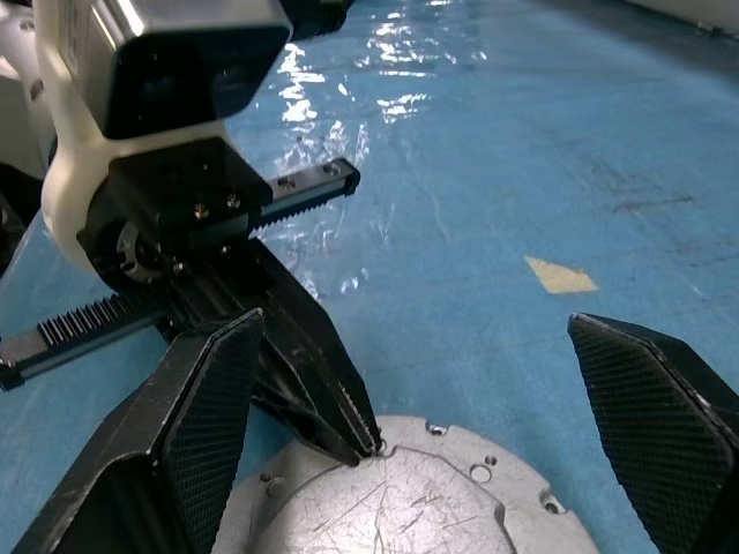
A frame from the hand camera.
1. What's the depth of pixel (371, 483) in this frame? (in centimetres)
Roughly 11.4 cm.
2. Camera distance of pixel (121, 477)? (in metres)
I'd say 0.057 m.
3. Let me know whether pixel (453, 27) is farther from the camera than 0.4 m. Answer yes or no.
Yes
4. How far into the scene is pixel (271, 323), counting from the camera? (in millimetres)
The depth is 125 mm.
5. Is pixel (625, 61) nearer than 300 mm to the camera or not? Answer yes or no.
No
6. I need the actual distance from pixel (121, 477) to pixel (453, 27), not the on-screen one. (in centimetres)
It comes to 63.7 cm.
